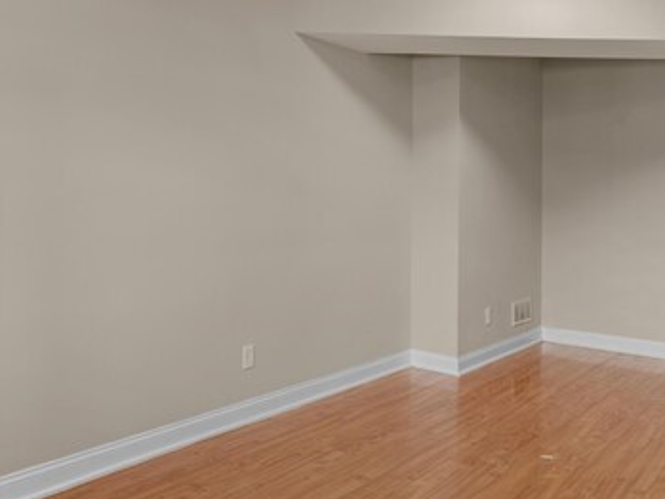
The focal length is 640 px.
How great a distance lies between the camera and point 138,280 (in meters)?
2.79

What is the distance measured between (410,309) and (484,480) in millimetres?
1878

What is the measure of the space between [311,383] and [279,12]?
2.12m

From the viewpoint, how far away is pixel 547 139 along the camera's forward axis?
558 cm

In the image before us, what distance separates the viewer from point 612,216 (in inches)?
212

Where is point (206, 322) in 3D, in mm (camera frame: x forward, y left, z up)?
(3161, 632, -362)

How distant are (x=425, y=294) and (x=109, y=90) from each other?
2.78 meters

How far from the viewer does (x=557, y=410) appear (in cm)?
396

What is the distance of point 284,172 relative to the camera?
3.58m

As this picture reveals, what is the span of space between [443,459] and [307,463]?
0.63 meters

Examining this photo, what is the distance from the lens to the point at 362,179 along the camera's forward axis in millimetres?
4200

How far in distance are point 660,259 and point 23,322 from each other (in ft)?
15.1

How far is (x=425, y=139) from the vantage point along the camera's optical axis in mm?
4595

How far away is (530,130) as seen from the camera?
541 centimetres

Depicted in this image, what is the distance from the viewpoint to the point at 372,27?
144 inches

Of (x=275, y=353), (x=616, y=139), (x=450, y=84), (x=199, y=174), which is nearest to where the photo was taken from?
(x=199, y=174)

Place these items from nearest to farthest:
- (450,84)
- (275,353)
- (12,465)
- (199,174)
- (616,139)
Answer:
(12,465)
(199,174)
(275,353)
(450,84)
(616,139)

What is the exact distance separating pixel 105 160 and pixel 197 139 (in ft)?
1.79

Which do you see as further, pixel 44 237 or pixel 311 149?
pixel 311 149

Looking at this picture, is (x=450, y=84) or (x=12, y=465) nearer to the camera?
(x=12, y=465)

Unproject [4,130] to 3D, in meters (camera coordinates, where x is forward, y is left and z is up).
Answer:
(2.24, 1.23, 0.45)

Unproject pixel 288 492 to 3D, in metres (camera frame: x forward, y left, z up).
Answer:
(2.70, 0.19, -0.99)

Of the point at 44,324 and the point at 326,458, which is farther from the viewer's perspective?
the point at 326,458
